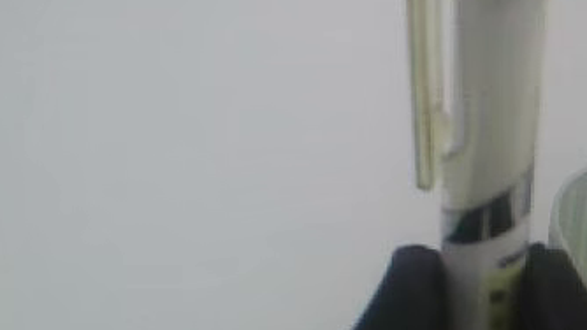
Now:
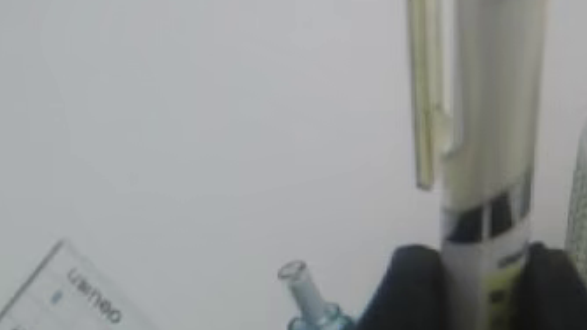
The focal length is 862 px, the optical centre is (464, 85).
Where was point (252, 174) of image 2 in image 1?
[292, 211]
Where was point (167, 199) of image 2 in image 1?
[222, 234]
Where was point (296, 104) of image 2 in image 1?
[331, 144]
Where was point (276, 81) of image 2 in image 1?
[315, 122]
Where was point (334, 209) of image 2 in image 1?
[360, 243]
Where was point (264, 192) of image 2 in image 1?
[302, 227]
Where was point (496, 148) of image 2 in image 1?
moved
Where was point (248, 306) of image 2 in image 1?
out of view
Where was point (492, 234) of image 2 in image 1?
moved
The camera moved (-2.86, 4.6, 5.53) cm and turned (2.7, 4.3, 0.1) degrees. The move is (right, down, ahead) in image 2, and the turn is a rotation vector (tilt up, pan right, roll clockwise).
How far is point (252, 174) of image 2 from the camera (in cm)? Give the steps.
In image 1: (292, 211)
Lens distortion: small
Without the rotation = (292, 211) rotated by (-2.7, -4.3, -0.1) degrees = (222, 256)
Shift in y = 256 - 174 = 82 px
Pixels from centre = 256 - 85 = 171 px
Depth = (focal length · move down - pixels from centre · move ahead) / shift = (862 · 4.6 - 171 · 5.53) / 82 = (3965.2 - 945.63) / 82 = 3019.57 / 82 = 36.8 cm
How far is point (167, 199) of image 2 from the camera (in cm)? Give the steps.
In image 1: (222, 234)
Lens distortion: small
Without the rotation = (222, 234) rotated by (-2.7, -4.3, -0.1) degrees = (148, 281)
Shift in y = 281 - 199 = 82 px
Pixels from centre = 281 - 85 = 196 px
Depth = (focal length · move down - pixels from centre · move ahead) / shift = (862 · 4.6 - 196 · 5.53) / 82 = (3965.2 - 1083.88) / 82 = 2881.32 / 82 = 35.1 cm
